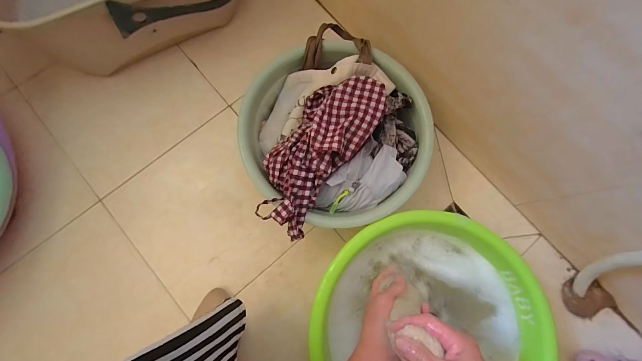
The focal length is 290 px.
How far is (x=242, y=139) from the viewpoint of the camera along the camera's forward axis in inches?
17.87

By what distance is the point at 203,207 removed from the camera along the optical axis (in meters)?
0.539

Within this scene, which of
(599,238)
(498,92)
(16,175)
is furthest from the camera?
(16,175)

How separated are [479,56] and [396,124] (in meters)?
0.146

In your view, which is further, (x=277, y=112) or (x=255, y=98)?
(x=277, y=112)

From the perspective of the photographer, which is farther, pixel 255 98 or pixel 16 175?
pixel 16 175

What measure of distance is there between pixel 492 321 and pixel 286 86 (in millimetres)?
516

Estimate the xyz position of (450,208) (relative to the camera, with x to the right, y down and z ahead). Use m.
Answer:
(0.259, 0.056, 0.575)

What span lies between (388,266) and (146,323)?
1.474ft

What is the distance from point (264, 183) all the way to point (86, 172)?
1.260ft

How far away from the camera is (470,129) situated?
0.516m

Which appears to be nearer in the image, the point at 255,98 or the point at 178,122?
the point at 255,98

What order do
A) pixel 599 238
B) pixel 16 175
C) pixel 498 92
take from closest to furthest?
pixel 498 92 → pixel 599 238 → pixel 16 175

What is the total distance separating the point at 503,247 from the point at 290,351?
40.0cm

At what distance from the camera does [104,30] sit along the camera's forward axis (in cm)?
47.0

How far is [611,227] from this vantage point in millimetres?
426

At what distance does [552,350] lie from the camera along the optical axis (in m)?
0.407

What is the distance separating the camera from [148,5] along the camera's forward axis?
448 mm

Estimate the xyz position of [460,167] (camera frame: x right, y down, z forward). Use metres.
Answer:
(0.281, -0.027, 0.581)

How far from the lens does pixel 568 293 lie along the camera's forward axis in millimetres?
529

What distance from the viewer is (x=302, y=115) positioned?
483mm

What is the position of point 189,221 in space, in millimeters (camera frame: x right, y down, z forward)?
(-247, 77, 539)

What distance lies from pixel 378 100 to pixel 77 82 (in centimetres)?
58.8
